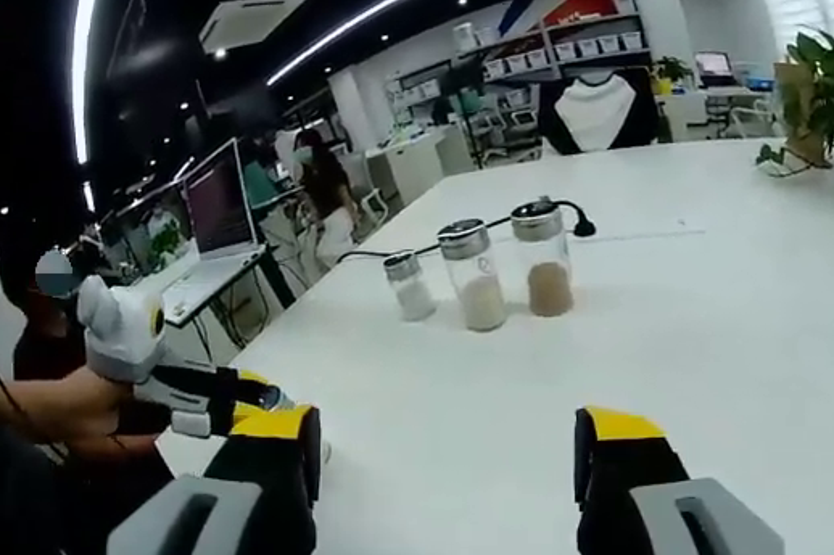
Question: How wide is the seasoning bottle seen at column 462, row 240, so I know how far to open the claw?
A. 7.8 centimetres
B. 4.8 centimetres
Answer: B.

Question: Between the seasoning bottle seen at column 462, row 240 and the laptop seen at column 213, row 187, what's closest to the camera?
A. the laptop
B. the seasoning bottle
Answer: B.

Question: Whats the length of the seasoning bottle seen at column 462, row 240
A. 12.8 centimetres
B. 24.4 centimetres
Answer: A.

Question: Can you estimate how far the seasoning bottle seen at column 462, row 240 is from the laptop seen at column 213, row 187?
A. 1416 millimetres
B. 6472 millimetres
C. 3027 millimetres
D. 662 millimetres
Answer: D.

